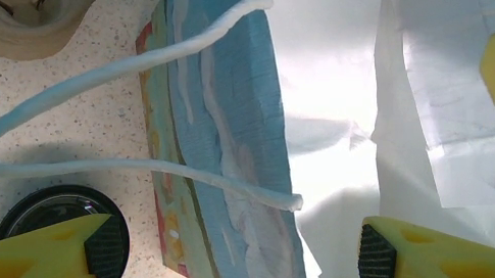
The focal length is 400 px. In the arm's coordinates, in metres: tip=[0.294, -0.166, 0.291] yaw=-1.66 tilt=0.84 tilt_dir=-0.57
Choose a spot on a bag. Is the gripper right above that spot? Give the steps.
Bag: pixel (212, 109)
Spot straight below the gripper: (99, 205)
Error right in the image: about 0.023 m
Error up in the image: about 0.045 m
Image right, in the arm's axes = (cos(yaw), sin(yaw)) = (cos(-1.66), sin(-1.66)) = (-0.089, -0.996)
Image up, in the arm's axes = (-sin(yaw), cos(yaw)) = (0.996, -0.089)
Move = error right * image right + error up * image up = 0.023 * (-0.089, -0.996) + 0.045 * (0.996, -0.089) = (0.043, -0.027) m
Target = tip + move = (0.294, -0.166) + (0.043, -0.027) = (0.337, -0.193) m
Distance to move = sqrt(0.043^2 + (-0.027)^2) = 0.051 m
Lined up (within 0.02 m)? 0.051 >= 0.02, so no
